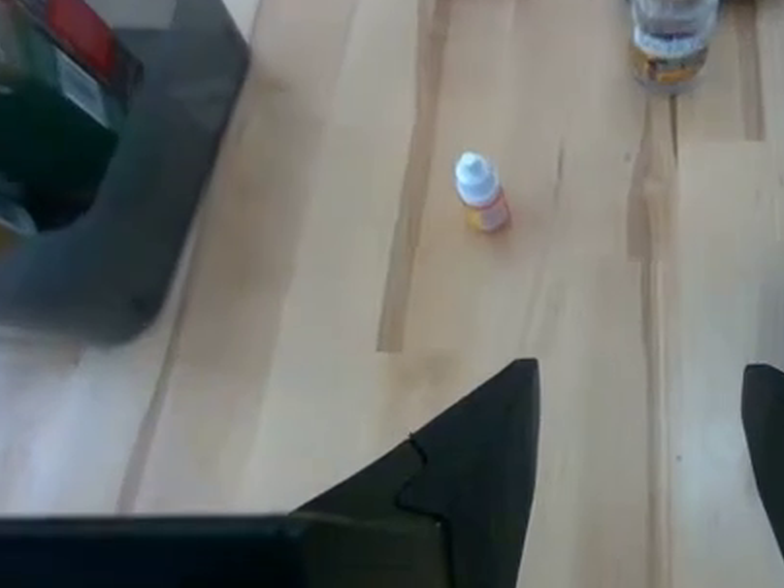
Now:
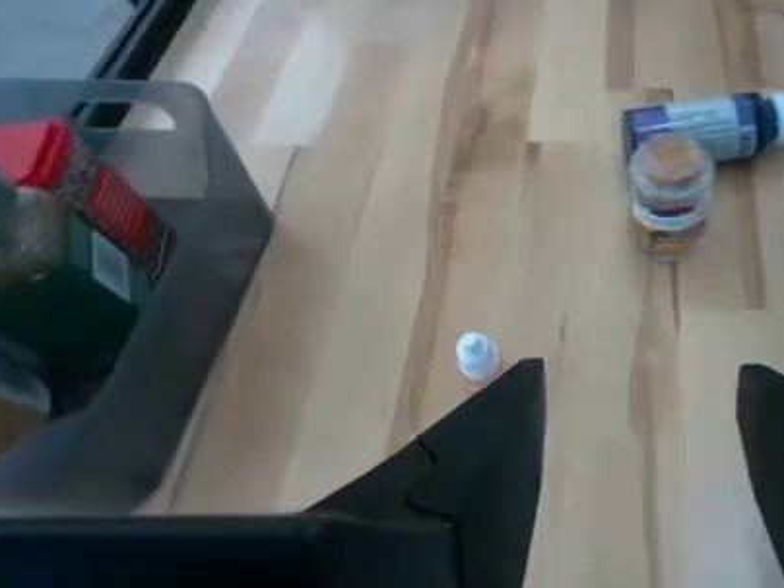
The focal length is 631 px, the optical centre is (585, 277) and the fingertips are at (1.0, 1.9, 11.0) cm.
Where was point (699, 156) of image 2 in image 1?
out of view
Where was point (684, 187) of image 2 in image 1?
[688, 7]
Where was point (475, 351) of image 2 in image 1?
[474, 172]
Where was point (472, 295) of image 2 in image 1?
[465, 125]
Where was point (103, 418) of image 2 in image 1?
[93, 242]
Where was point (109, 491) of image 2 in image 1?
[109, 312]
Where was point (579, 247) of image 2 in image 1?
[575, 79]
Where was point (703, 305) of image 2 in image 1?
[702, 136]
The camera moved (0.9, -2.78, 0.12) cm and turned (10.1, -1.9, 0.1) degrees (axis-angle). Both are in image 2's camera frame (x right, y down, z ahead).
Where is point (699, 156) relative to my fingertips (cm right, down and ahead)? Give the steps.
Same point in image 1: out of view, so can't triangulate
Depth by eye ≈ 28.8 cm
Right of the camera = (x − centre x) × depth / focal length = (699 − 585) × 28.8 / 631 = 5.2 cm
Down from the camera = (y − centre y) × depth / focal length = (156 − 277) × 28.8 / 631 = -5.5 cm
From the fingertips = (right, down, depth) − fingertips = (5.2, -5.5, 28.8) − (1.0, 1.9, 11.0) = (4.2, -7.4, 17.8) cm
Is that point where the fingertips would close? no
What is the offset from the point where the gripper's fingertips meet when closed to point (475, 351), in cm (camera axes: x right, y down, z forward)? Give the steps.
Same point in image 1: (474, 172)
Lens distortion: small
Without the rotation = (474, 172) rotated by (-10.1, 1.9, -0.1) degrees = (497, 285)
Disparity in y = 285 − 351 = -66 px
Pixels from centre = 285 − 277 = 8 px
Depth = (focal length × move down − pixels from centre × move ahead) / disparity = (631 × (-2.78) − 8 × 0.12) / (-66) = (-1754.18 − 0.96) / (-66) = -1755.14 / (-66) = 26.6 cm
Right of the camera = (x − centre x) × depth / focal length = (475 − 585) × 26.6 / 631 = -4.6 cm
Down from the camera = (y − centre y) × depth / focal length = (351 − 277) × 26.6 / 631 = 3.1 cm
From the fingertips = (right, down, depth) − fingertips = (-4.6, 3.1, 26.6) − (1.0, 1.9, 11.0) = (-5.6, 1.2, 15.6) cm
Is that point where the fingertips would close? no
